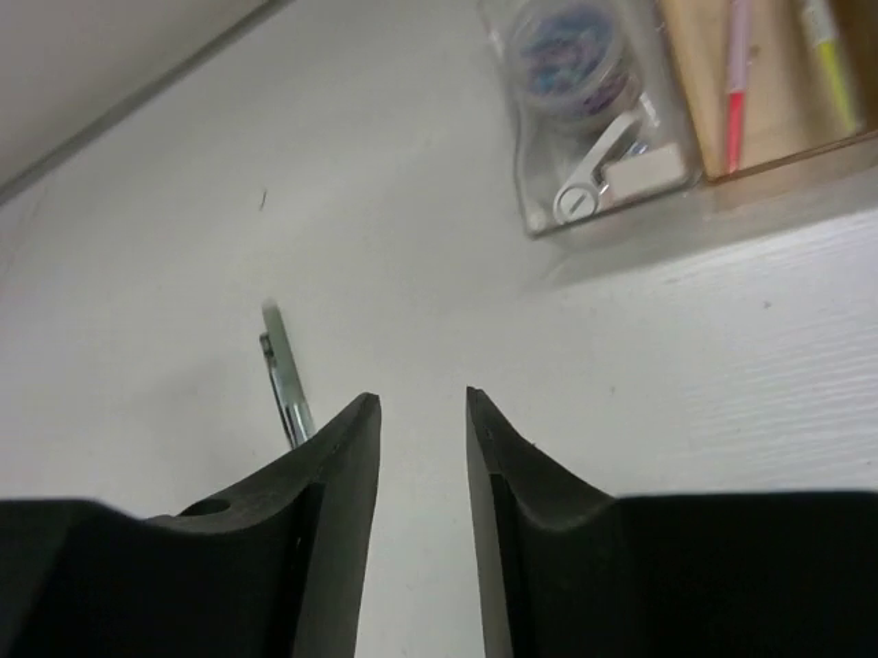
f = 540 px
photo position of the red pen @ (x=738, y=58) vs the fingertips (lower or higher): higher
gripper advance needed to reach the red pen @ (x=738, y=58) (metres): 0.20
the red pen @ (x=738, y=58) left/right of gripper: right
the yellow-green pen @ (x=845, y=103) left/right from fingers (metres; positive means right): 0.18
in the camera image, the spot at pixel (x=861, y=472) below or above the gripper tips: below
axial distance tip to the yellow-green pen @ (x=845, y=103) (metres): 0.14
